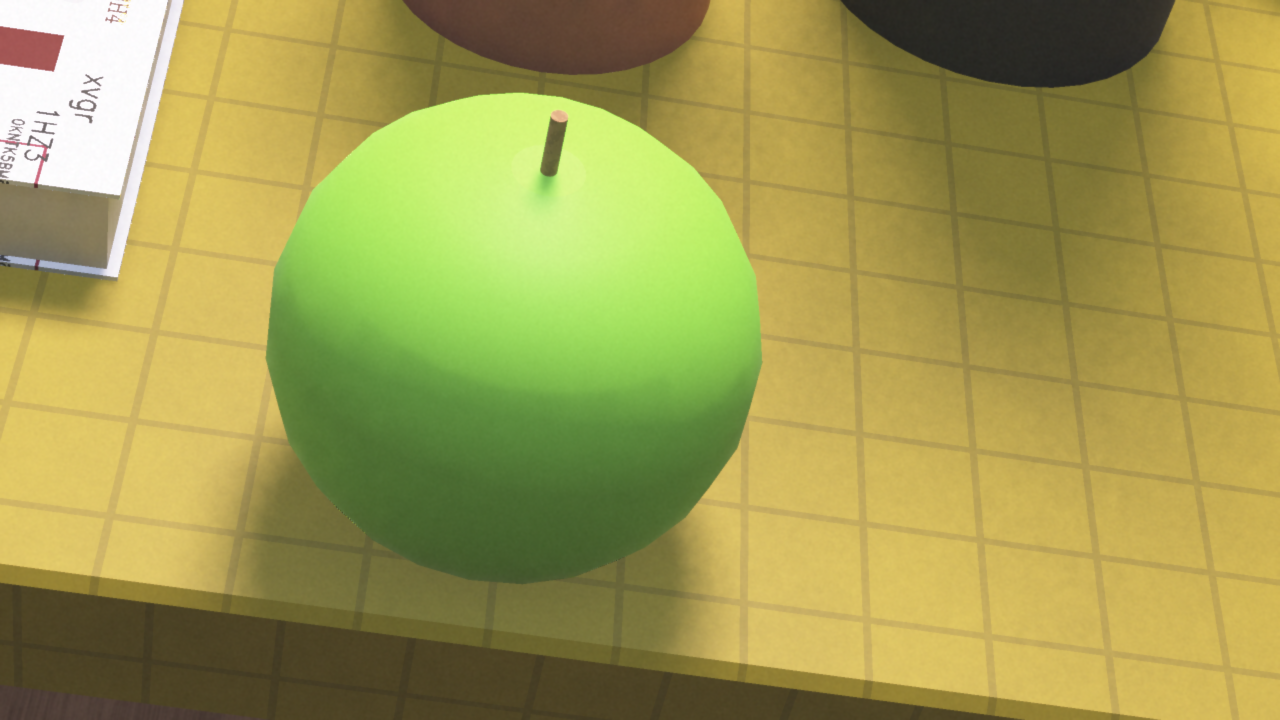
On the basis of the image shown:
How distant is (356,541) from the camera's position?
0.374m

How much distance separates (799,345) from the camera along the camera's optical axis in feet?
1.379

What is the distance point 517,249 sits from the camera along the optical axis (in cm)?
32.9

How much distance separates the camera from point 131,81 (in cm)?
40.7

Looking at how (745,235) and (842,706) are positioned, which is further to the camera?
(745,235)

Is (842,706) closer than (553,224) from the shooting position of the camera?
No

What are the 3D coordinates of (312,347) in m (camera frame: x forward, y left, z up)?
(0.338, 0.046, 0.002)

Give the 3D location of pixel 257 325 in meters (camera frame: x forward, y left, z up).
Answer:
(0.401, 0.063, 0.006)

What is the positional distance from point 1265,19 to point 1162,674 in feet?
0.598

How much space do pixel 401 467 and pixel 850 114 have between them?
163 millimetres

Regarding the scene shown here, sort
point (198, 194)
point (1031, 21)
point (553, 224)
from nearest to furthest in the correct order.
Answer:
1. point (553, 224)
2. point (198, 194)
3. point (1031, 21)

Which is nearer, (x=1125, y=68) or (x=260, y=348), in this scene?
(x=260, y=348)

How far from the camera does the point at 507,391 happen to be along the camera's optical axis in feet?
1.071

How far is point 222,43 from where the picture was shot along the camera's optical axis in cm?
44.8

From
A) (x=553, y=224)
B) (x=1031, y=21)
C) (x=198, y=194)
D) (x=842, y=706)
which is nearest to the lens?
(x=553, y=224)

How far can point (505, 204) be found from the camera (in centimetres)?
33.3

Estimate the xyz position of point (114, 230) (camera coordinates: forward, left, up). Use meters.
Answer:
(0.406, 0.088, 0.022)

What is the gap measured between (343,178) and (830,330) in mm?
110

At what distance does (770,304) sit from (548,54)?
0.069 meters

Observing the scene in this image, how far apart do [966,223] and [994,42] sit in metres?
0.044

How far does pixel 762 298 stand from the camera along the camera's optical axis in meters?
0.427

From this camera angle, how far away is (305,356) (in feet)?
1.114

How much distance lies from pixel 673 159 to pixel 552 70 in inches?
4.31
